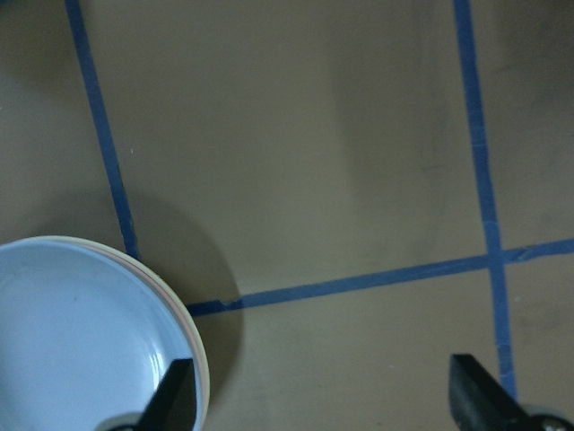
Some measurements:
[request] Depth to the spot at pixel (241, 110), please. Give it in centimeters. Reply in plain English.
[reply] About 30.1 centimetres.
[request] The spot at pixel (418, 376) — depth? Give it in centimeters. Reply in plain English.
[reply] Roughly 32.5 centimetres from the viewpoint.
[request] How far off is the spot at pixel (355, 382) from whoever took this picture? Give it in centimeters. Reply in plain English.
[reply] The camera is 32.9 centimetres from the spot at pixel (355, 382).
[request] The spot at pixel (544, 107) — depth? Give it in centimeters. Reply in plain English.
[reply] I'd estimate 28.7 centimetres.
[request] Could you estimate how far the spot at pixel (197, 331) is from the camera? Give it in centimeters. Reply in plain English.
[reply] Around 30.2 centimetres.
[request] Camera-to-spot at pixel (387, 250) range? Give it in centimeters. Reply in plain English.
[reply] Depth: 31.1 centimetres.
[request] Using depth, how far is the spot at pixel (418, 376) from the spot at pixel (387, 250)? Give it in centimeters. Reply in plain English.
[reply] It's about 10.5 centimetres.
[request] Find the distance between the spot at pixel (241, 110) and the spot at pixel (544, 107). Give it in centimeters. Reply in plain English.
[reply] ~21.2 centimetres
